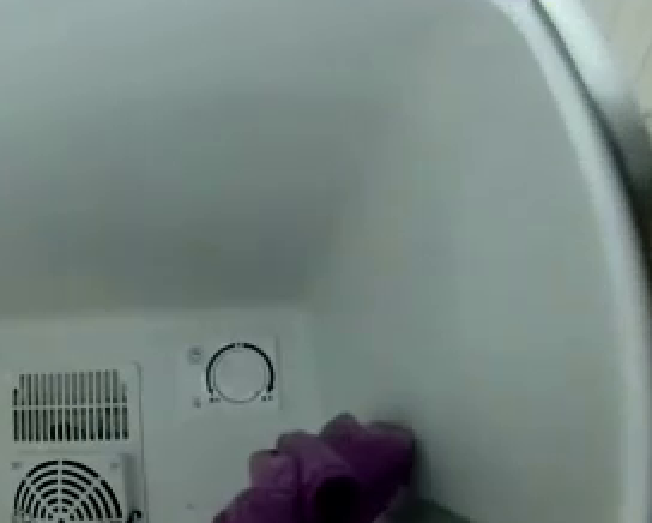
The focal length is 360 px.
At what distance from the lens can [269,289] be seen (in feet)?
0.726

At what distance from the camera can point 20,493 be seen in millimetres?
160

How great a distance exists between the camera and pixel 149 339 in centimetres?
21.9

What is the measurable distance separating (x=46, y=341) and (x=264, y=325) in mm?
154

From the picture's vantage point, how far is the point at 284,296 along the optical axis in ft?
0.757

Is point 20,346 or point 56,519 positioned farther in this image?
point 20,346

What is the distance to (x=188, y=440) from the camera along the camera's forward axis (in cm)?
19.9

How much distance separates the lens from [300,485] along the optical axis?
0.262ft

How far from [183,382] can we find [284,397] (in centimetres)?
6.7

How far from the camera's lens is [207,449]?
0.653ft

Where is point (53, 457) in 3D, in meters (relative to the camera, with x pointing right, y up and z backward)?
(-0.181, -0.119, -0.177)

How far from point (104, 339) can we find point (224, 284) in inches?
3.74

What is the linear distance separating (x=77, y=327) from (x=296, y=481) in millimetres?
207

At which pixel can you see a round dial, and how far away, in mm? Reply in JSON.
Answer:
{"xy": [238, 375], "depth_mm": 221}

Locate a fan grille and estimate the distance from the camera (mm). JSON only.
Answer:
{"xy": [70, 514], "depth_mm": 159}

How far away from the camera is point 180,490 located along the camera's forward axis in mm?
185

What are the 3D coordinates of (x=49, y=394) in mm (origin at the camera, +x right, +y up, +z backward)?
(-187, -80, -193)
